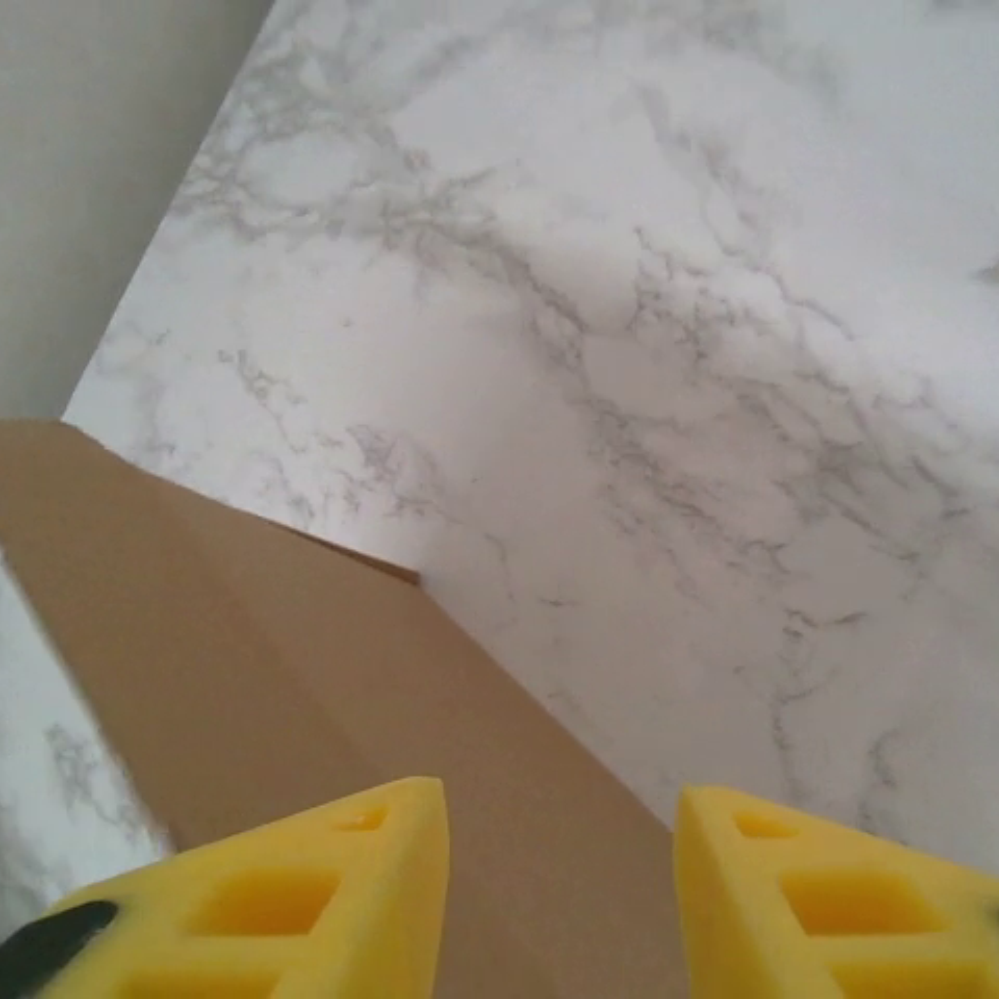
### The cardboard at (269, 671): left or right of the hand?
left

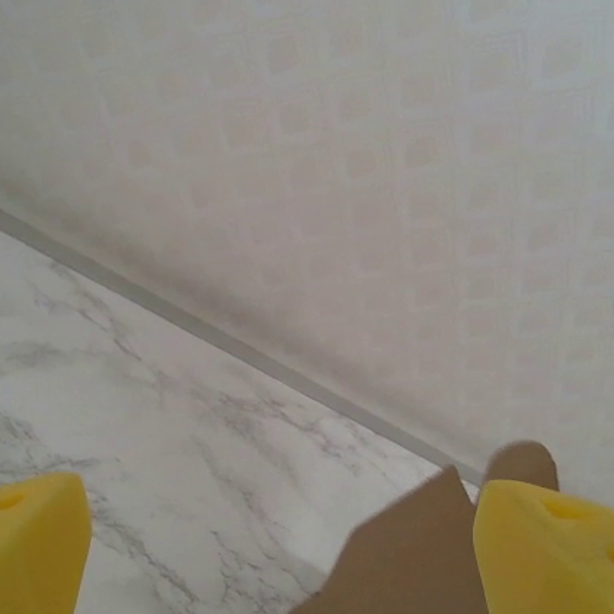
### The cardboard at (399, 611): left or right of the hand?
right

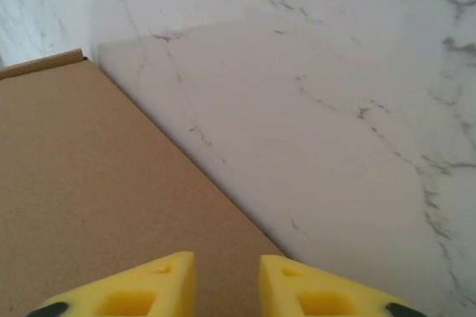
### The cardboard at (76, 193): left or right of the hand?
left

